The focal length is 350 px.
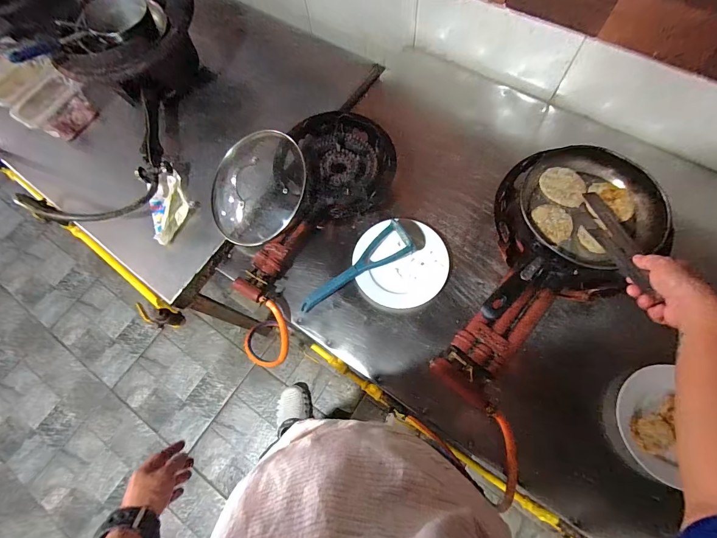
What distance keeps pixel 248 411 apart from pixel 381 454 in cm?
103.6

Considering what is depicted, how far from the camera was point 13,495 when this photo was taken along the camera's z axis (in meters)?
1.28

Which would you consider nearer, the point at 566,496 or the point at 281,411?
the point at 566,496

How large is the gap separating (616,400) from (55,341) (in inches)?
72.37

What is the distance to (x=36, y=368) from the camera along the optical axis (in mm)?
1354

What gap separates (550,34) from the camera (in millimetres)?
799

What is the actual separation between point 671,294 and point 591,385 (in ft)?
1.05

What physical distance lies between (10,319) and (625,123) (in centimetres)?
228.2

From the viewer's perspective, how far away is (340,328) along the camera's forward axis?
72.4 centimetres

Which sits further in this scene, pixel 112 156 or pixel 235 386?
pixel 235 386

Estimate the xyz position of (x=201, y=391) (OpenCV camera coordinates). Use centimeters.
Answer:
(-58.2, 45.6, 128.3)

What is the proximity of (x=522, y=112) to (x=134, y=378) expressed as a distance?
1.59 metres

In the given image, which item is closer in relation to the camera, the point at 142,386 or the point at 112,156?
the point at 112,156

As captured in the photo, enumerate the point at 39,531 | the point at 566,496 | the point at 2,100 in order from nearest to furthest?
the point at 566,496, the point at 2,100, the point at 39,531

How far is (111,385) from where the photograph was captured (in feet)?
4.29

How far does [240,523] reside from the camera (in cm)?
28.7

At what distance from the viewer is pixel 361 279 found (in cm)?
73.6

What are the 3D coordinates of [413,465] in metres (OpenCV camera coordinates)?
(0.055, 0.197, 0.346)

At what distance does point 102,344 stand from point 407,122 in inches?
55.30

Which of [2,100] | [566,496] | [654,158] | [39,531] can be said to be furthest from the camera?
[39,531]

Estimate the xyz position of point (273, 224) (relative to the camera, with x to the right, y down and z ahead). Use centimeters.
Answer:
(-18.3, -9.5, 74.3)

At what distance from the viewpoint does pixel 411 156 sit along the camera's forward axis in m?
0.86

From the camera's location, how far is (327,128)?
810mm
